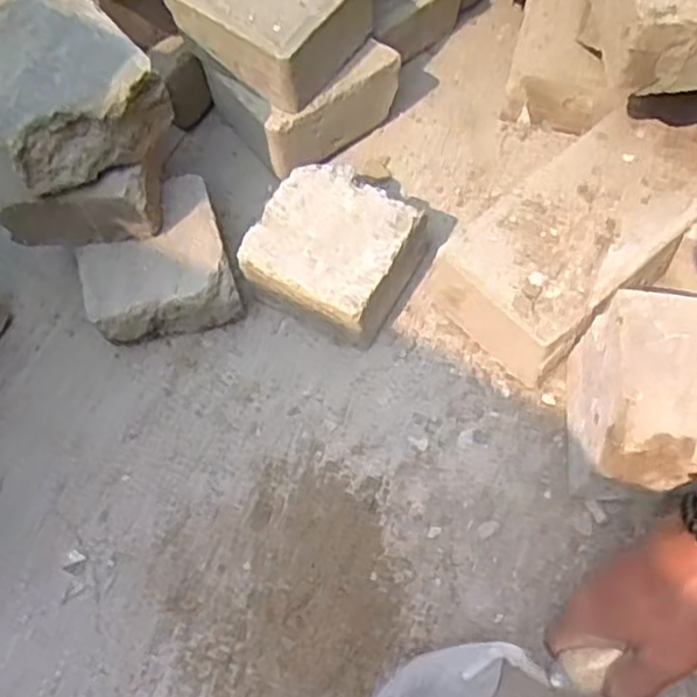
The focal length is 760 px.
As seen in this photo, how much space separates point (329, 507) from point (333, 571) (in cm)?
4.5

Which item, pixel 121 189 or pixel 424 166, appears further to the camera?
pixel 424 166

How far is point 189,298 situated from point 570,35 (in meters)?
0.355

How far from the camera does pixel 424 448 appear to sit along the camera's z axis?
1.759ft

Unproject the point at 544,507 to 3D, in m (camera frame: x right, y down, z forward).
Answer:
(0.135, 0.110, 0.506)

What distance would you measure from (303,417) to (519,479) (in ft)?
0.533

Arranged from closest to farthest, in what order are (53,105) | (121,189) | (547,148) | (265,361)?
(53,105)
(121,189)
(265,361)
(547,148)

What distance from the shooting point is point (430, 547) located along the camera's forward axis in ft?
1.654

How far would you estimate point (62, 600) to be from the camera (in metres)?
0.509

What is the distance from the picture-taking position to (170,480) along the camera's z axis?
0.543 meters

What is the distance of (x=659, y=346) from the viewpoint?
0.434 metres

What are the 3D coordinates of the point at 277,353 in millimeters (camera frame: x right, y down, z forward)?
(-53, 5, 583)

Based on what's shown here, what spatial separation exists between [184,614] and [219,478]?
97 mm

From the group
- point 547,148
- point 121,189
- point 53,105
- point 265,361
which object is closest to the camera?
point 53,105

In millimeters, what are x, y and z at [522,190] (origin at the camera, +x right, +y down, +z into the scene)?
(125, -111, 542)

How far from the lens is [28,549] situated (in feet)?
1.716

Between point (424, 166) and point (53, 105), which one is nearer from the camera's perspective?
point (53, 105)

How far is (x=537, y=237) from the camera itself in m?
0.521

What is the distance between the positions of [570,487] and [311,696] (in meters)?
0.216

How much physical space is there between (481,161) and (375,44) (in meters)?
0.124

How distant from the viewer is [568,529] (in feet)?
1.640

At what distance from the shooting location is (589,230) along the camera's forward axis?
520 millimetres

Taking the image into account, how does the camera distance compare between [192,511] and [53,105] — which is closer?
[53,105]
